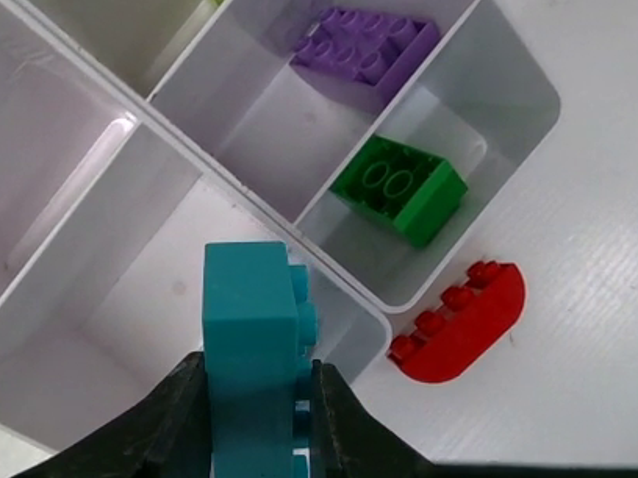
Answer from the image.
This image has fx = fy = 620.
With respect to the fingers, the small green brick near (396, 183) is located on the right.
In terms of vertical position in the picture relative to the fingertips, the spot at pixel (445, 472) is further down.
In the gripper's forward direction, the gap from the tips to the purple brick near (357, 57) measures 13.4 centimeters.
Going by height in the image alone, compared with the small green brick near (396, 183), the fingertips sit lower.
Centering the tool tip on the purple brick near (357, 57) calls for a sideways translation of 3.1 centimeters to the right.
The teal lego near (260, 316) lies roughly 3.1 centimeters from the fingertips.
